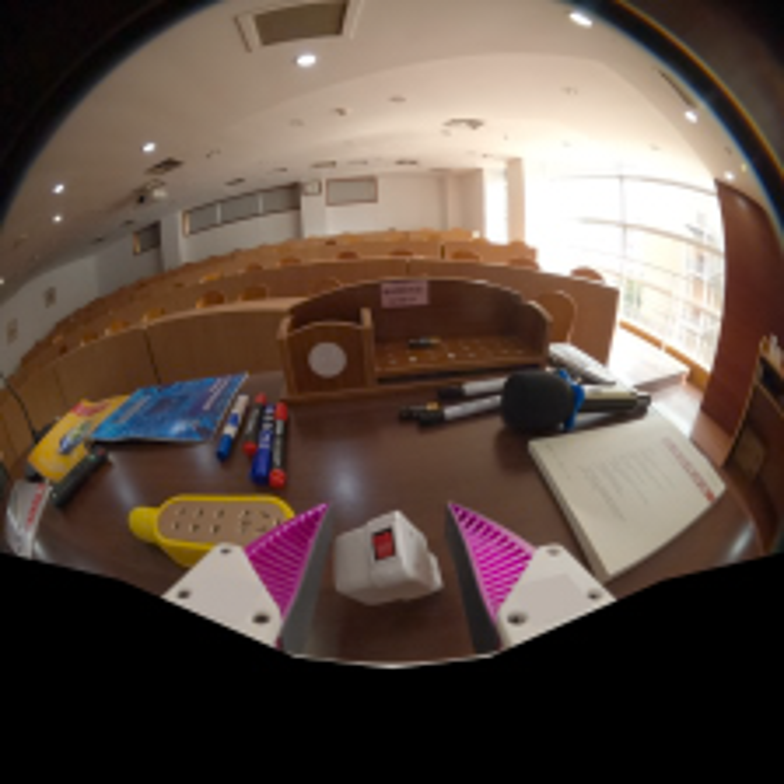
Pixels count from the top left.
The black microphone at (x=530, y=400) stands 6.5 centimetres high.
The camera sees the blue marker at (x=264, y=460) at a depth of 29.7 centimetres.
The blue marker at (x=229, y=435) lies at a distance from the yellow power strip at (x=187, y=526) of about 16.3 centimetres.
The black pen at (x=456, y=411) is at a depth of 37.0 centimetres.
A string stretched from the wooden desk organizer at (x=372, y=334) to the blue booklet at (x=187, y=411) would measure 31.6 centimetres.
